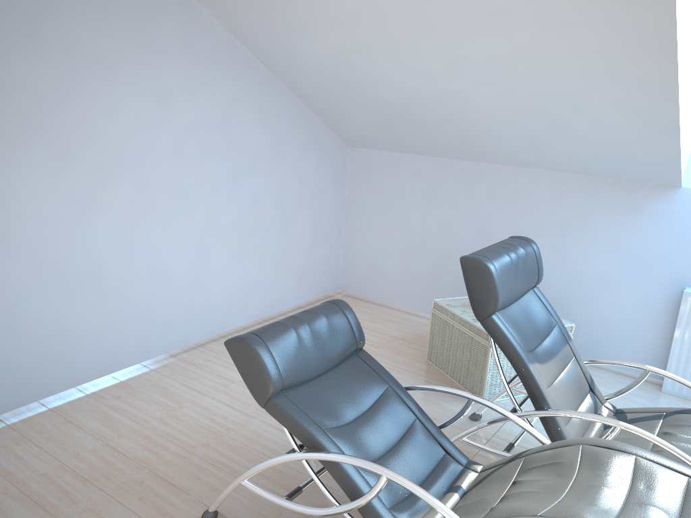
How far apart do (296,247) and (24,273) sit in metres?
2.47

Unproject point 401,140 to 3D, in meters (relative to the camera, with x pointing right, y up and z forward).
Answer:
(0.49, 1.03, 5.20)

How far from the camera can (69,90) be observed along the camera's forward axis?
3436 millimetres

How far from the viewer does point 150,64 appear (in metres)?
3.84

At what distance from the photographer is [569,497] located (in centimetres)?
208

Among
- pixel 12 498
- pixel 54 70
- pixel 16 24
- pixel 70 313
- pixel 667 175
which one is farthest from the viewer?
pixel 667 175

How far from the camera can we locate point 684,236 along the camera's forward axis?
4294 millimetres

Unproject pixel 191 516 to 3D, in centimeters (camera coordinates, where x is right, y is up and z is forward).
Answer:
(-73, -122, 283)

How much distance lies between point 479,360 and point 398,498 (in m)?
1.83

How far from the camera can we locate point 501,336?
114 inches

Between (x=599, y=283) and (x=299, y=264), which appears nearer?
(x=599, y=283)

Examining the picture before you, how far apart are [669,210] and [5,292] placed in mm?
4392

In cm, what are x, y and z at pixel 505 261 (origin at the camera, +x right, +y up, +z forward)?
(81, -1, 303)

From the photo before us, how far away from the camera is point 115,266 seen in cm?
393

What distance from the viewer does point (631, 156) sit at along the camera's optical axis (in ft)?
13.3

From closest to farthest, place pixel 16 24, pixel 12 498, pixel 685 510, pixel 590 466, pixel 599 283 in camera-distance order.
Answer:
1. pixel 685 510
2. pixel 590 466
3. pixel 12 498
4. pixel 16 24
5. pixel 599 283

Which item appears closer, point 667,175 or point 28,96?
point 28,96

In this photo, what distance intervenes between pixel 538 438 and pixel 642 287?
244cm

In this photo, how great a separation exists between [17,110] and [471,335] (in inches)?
122

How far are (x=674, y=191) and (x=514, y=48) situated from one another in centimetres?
184

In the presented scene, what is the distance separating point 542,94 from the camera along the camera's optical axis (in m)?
3.68

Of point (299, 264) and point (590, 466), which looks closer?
point (590, 466)

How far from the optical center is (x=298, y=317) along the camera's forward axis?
2790mm
